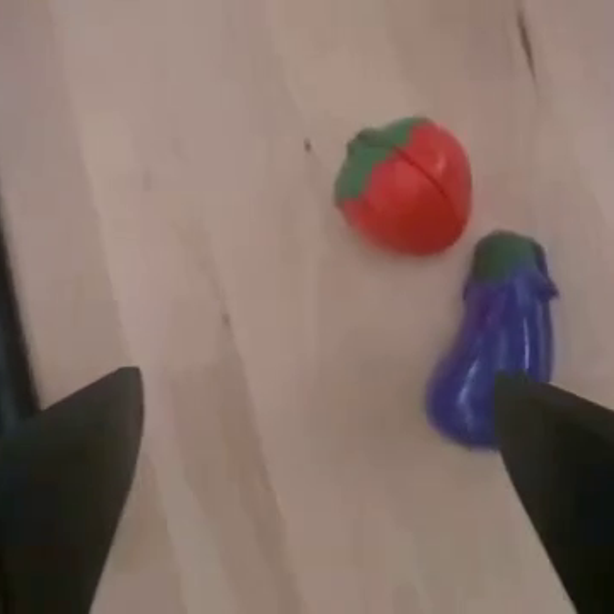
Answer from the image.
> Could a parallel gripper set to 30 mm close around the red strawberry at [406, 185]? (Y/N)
N
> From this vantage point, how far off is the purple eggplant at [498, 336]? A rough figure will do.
168 mm
